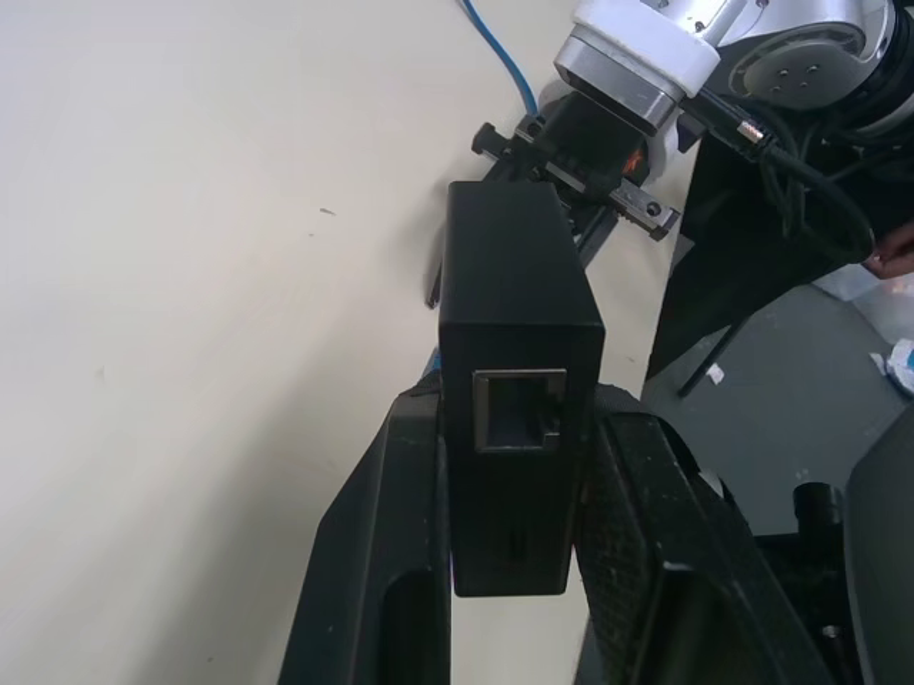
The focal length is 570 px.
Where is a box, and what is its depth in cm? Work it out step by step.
Location: (516, 298)
Endpoints: (441, 390), (595, 386)
Apparent size = √((595 − 441)² + (390 − 386)²) = 154 px
True size ≈ 2.0 cm
Distance from the camera = focal length × true size / apparent size = 570 × 2.0 / 154 = 7.4 cm
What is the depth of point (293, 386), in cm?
19.5
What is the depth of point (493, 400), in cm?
7.4
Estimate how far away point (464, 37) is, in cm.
39.7
